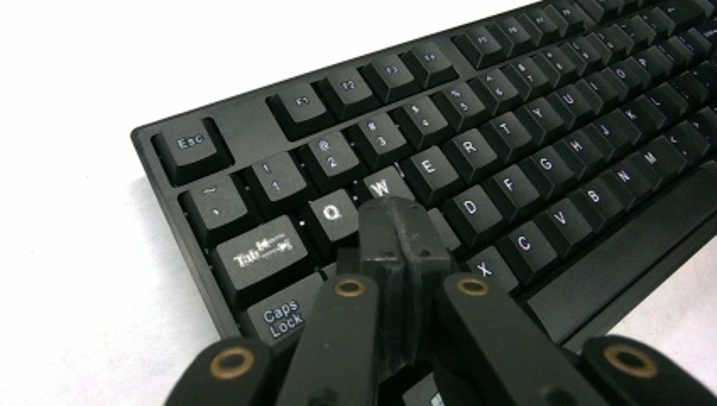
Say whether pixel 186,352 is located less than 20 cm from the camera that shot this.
Yes.
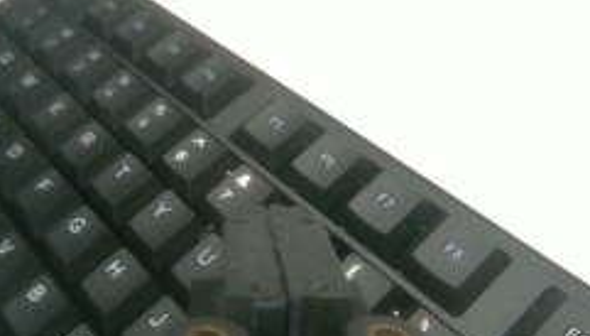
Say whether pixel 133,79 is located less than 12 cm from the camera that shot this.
No.
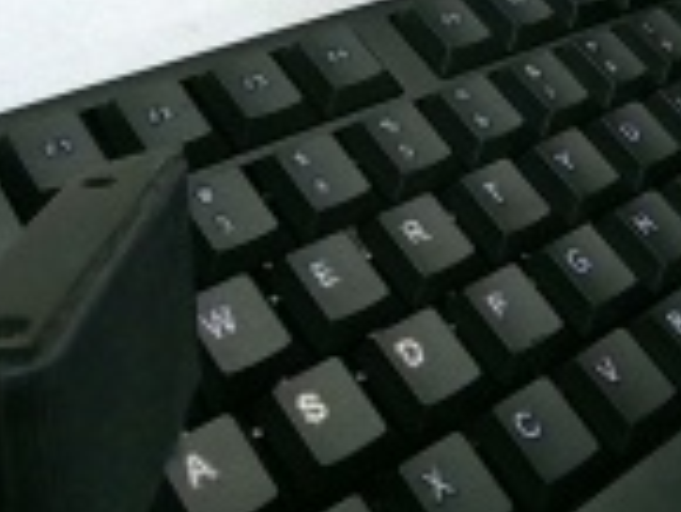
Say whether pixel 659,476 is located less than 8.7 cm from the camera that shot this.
No.
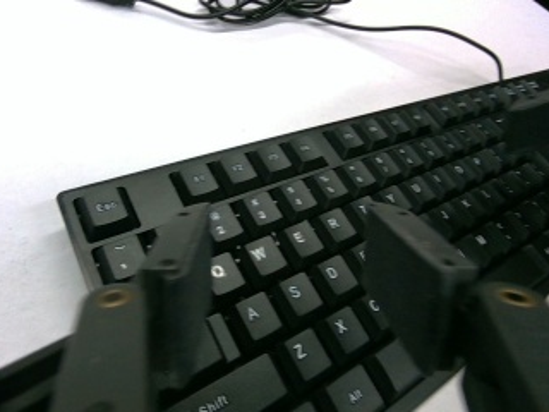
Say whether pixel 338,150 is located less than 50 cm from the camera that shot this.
Yes.
